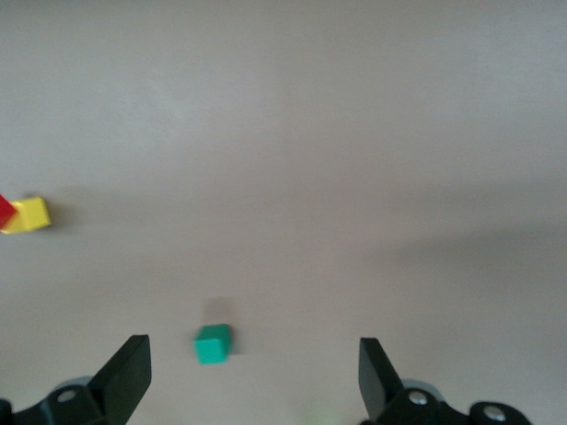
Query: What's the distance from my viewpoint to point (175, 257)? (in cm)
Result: 62.6
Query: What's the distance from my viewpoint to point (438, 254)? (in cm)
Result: 58.3
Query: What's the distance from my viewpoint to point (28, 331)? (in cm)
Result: 69.0
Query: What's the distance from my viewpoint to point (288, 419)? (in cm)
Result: 68.3
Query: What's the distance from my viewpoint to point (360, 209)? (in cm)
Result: 57.8
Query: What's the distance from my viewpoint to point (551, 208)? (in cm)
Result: 55.1
